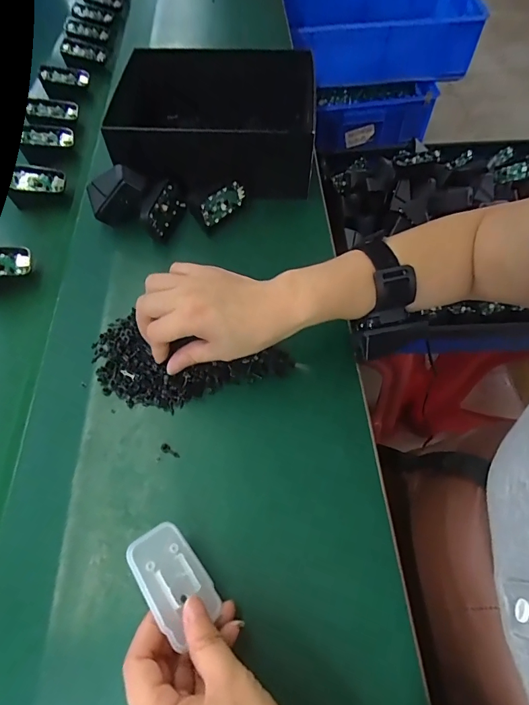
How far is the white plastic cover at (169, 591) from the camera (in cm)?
26.7
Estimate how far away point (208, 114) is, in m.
0.467
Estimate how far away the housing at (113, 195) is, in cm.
46.2
